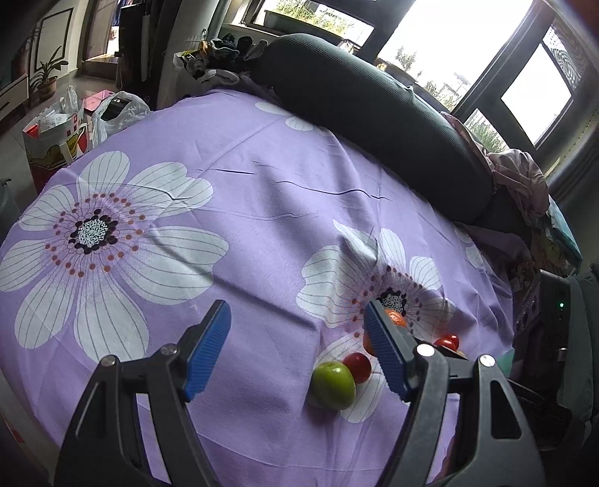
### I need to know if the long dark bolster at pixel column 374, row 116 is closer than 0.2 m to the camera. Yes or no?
no

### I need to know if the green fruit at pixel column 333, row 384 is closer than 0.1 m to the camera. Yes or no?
no

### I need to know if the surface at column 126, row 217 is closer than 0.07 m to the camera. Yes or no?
no

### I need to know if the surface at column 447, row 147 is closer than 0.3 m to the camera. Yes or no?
no

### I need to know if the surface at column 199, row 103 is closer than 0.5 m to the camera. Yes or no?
yes

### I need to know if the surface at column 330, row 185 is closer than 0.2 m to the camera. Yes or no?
no

